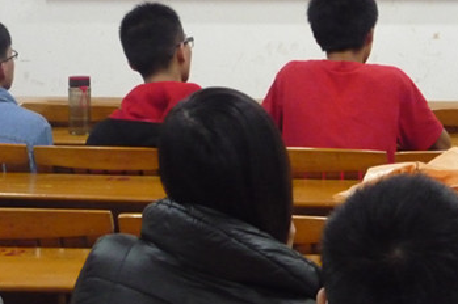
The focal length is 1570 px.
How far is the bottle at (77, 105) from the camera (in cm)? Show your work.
Endpoints: (79, 75), (79, 135)
True span ≈ 19.3 cm
Span in the image = 135 − 75 = 60 px
Distance from the camera = focal length × true span / span in the image = 1570 × 19.3 / 60 = 505.0 cm
